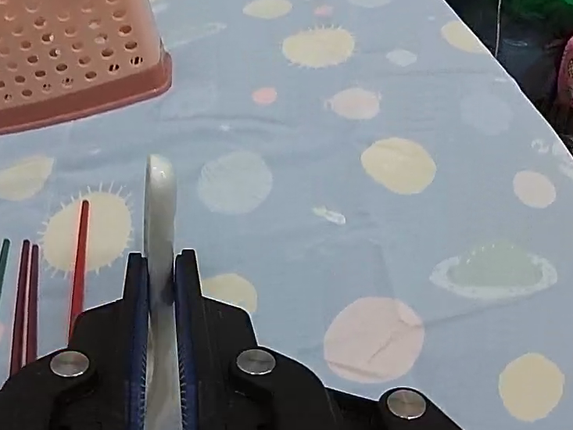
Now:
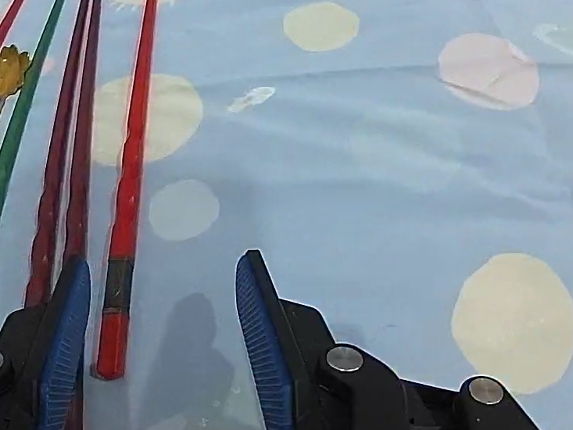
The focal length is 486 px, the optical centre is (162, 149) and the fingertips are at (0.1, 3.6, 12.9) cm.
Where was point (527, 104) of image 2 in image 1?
[405, 372]
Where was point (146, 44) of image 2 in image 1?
[75, 323]
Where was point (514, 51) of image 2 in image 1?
[403, 314]
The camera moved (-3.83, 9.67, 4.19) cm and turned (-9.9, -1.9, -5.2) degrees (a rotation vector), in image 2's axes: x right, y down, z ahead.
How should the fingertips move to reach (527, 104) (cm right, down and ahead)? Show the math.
Same point in image 1: (405, 372)
Lens distortion: too large to triangulate
Depth by eye: about 15.5 cm
Right of the camera: about 14.7 cm
Down from the camera: about -1.8 cm
Offset = (right, down, depth) - fingertips = (14.7, -1.8, 15.5) - (0.1, 3.6, 12.9) = (14.6, -5.4, 2.6) cm
Would closing now pinch that exact spot? no
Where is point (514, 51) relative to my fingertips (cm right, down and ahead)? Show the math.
Same point in image 1: (403, 314)
Lens distortion: too large to triangulate
Depth by eye: about 17.2 cm
Right of the camera: about 15.7 cm
Down from the camera: about -4.4 cm
Offset = (right, down, depth) - fingertips = (15.7, -4.4, 17.2) - (0.1, 3.6, 12.9) = (15.6, -8.0, 4.3) cm
Would closing now pinch that exact spot? no
